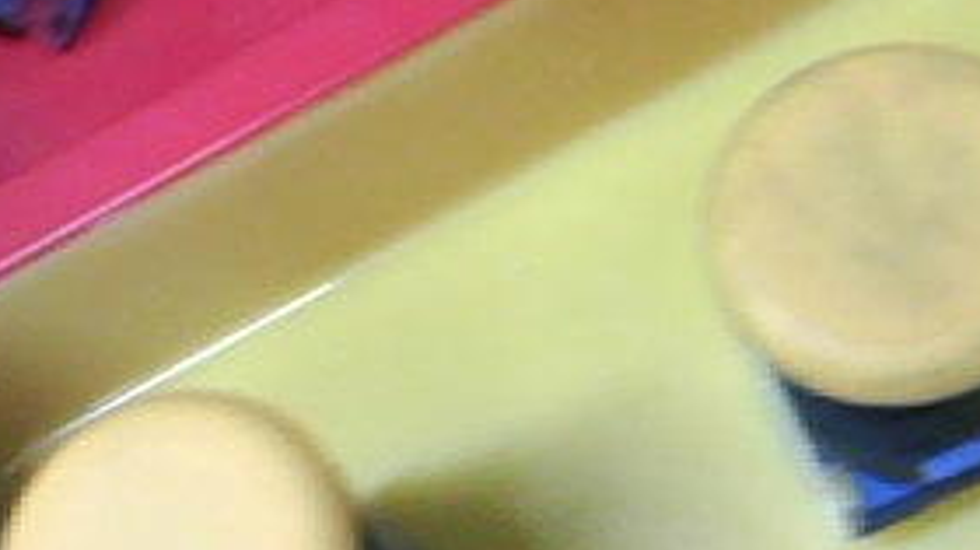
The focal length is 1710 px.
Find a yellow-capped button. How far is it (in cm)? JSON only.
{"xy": [897, 204], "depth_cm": 16.9}
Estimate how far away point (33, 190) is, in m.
0.246
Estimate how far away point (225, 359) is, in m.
0.265
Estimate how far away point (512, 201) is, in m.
0.262
